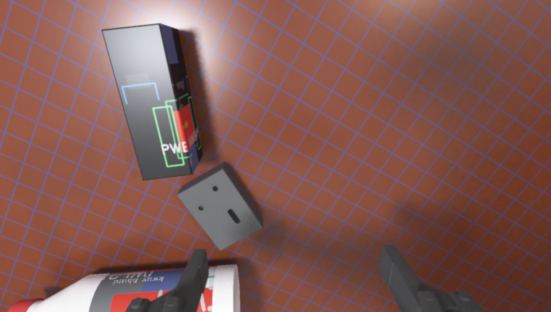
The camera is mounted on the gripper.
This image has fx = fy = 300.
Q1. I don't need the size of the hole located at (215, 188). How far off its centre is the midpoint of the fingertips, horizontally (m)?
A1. 0.05

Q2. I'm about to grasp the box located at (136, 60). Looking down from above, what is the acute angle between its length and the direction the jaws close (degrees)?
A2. 85

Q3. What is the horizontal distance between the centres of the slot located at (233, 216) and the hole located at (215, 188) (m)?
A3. 0.03

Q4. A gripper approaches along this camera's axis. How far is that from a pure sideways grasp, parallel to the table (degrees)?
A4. 71

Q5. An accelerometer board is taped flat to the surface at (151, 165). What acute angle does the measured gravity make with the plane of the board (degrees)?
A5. 90

